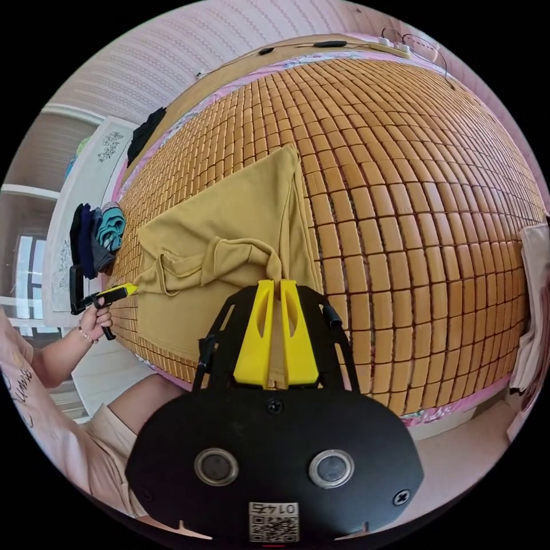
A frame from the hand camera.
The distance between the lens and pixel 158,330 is 33.3 cm.
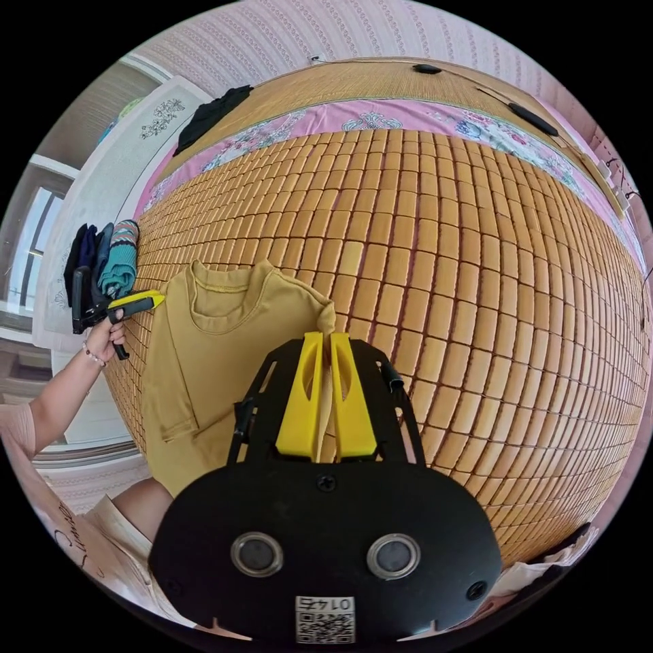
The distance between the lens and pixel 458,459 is 17.7 cm.
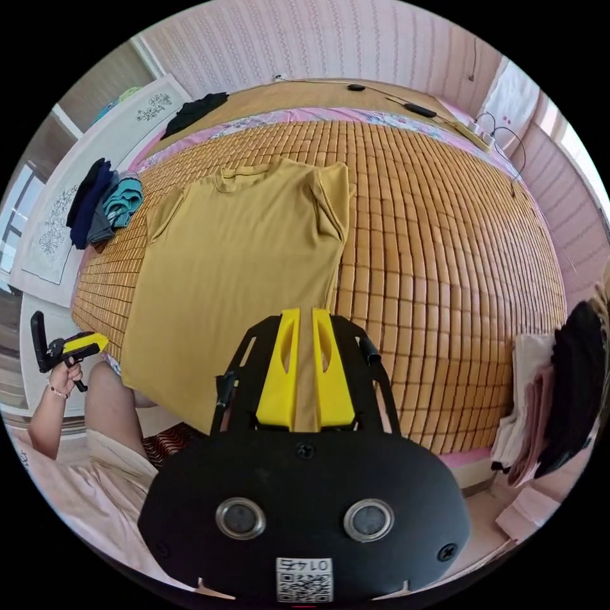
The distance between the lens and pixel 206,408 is 28.6 cm.
